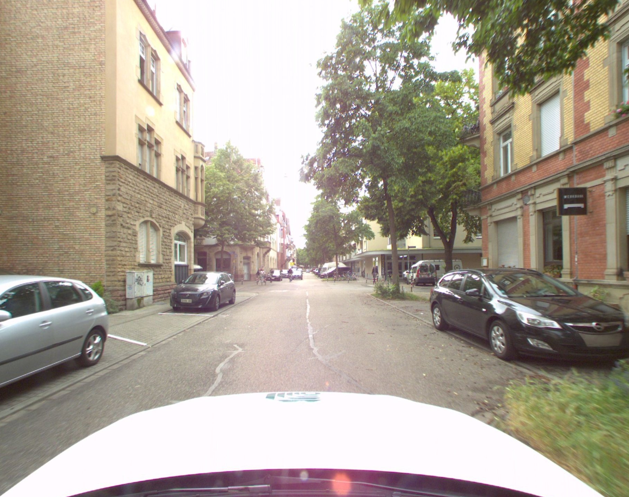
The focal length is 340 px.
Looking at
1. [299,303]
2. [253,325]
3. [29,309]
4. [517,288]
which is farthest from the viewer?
[299,303]

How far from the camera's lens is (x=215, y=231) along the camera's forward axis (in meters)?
29.8

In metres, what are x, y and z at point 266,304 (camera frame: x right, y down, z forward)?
(-2.19, 2.42, 14.43)

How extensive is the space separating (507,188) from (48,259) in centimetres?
1798

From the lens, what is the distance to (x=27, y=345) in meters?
3.72

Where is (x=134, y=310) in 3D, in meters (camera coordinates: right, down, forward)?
(-6.52, 2.21, 11.44)

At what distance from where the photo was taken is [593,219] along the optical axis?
10307 millimetres

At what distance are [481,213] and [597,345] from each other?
13092mm

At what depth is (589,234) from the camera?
10.4 m

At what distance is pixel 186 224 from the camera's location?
18.0m

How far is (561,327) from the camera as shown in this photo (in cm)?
513

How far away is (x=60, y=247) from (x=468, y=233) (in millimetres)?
32286

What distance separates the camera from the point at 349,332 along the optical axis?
306 inches

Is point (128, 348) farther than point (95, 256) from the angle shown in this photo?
No

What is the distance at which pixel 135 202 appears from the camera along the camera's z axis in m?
12.7

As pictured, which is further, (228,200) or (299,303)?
(228,200)

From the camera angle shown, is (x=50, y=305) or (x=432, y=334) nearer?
(x=50, y=305)

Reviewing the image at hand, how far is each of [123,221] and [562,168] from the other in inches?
592

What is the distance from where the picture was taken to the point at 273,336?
750 cm

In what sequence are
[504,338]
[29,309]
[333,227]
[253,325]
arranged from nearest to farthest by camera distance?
1. [29,309]
2. [504,338]
3. [253,325]
4. [333,227]

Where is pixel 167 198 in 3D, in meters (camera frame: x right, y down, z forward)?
(-7.12, -2.34, 15.70)

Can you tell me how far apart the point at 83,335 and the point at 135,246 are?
863cm

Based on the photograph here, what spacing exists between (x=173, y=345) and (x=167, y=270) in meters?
9.74
